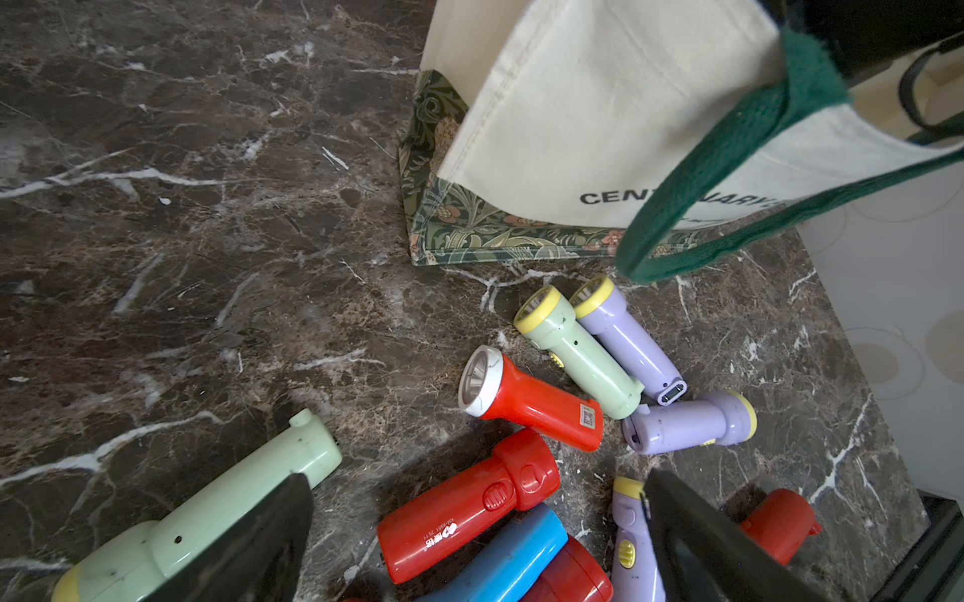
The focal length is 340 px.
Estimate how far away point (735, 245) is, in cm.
23.5
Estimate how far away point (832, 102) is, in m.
0.105
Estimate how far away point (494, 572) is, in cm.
21.1
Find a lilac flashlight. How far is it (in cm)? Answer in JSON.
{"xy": [714, 419], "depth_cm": 30.1}
